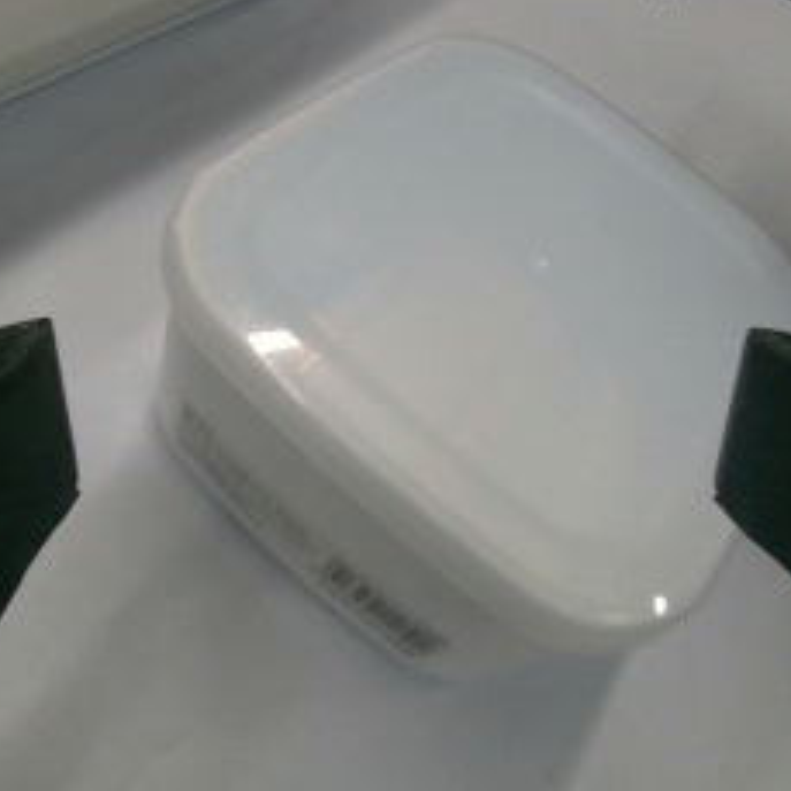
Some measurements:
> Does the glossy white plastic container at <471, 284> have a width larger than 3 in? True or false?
true
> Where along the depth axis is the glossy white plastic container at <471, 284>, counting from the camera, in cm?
Estimated at 14.5 cm.
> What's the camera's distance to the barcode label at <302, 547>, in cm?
Depth: 15.5 cm.
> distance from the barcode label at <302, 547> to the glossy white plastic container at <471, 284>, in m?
About 0.063 m apart.
